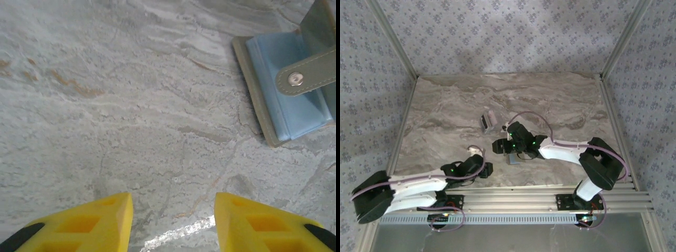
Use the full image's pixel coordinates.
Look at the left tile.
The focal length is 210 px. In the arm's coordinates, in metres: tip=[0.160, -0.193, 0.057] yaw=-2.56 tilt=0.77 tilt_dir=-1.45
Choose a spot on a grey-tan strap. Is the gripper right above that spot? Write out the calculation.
Grey-tan strap: at (309, 76)
Going straight down, the gripper lands at: (145, 194)
Gap right in the picture ≈ 0.102 m
Gap up in the picture ≈ 0.079 m
Picture right, in the arm's axes = (cos(yaw), sin(yaw)) = (cos(-2.56), sin(-2.56)) = (-0.836, -0.549)
Picture up, in the arm's axes = (-sin(yaw), cos(yaw)) = (0.549, -0.836)
Move = gap right · picture right + gap up · picture up = 0.102 · (-0.836, -0.549) + 0.079 · (0.549, -0.836) = (-0.042, -0.122) m
New position = tip + move = (0.160, -0.193) + (-0.042, -0.122) = (0.118, -0.315) m
Length of the move = √((-0.042)² + (-0.122)²) = 0.129 m
Lined up (within 0.02 m)? 0.129 ≥ 0.02, so no
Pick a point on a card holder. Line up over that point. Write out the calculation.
Card holder: at (286, 100)
Going straight down, the gripper lands at: (145, 194)
Gap right in the picture ≈ 0.120 m
Gap up in the picture ≈ 0.075 m
Picture right, in the arm's axes = (cos(yaw), sin(yaw)) = (cos(-2.56), sin(-2.56)) = (-0.836, -0.549)
Picture up, in the arm's axes = (-sin(yaw), cos(yaw)) = (0.549, -0.836)
Move = gap right · picture right + gap up · picture up = 0.120 · (-0.836, -0.549) + 0.075 · (0.549, -0.836) = (-0.059, -0.129) m
New position = tip + move = (0.160, -0.193) + (-0.059, -0.129) = (0.101, -0.322) m
Length of the move = √((-0.059)² + (-0.129)²) = 0.142 m
Lined up before the move (within 0.02 m)? 0.142 ≥ 0.02, so no
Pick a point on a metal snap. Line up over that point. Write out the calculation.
Metal snap: at (296, 78)
Going straight down, the gripper lands at: (145, 194)
Gap right in the picture ≈ 0.094 m
Gap up in the picture ≈ 0.078 m
Picture right, in the arm's axes = (cos(yaw), sin(yaw)) = (cos(-2.56), sin(-2.56)) = (-0.836, -0.549)
Picture up, in the arm's axes = (-sin(yaw), cos(yaw)) = (0.549, -0.836)
Move = gap right · picture right + gap up · picture up = 0.094 · (-0.836, -0.549) + 0.078 · (0.549, -0.836) = (-0.036, -0.117) m
New position = tip + move = (0.160, -0.193) + (-0.036, -0.117) = (0.124, -0.310) m
Length of the move = √((-0.036)² + (-0.117)²) = 0.122 m
Lined up before the move (within 0.02 m)? 0.122 ≥ 0.02, so no
